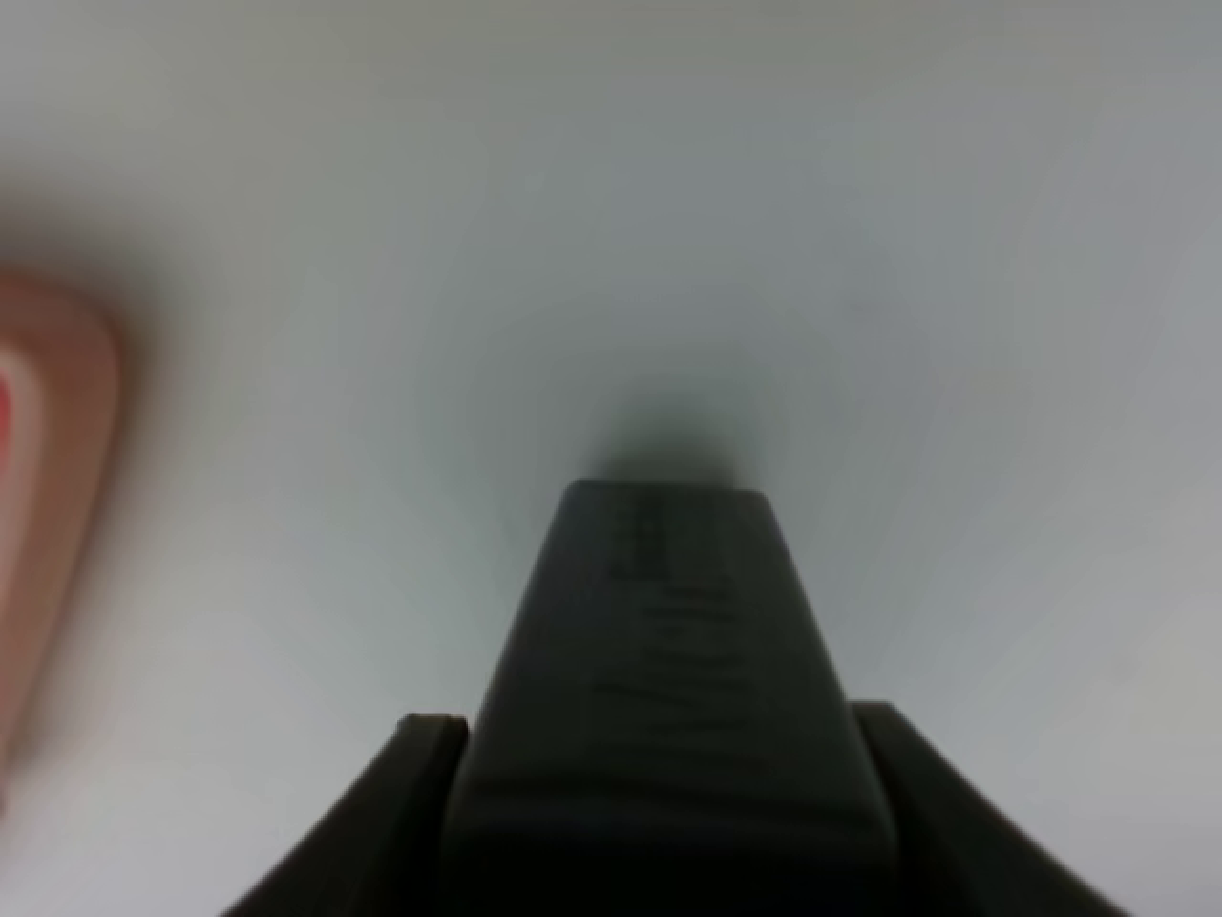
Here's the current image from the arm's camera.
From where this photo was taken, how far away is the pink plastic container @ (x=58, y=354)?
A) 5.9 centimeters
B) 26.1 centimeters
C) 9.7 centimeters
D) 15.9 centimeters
D

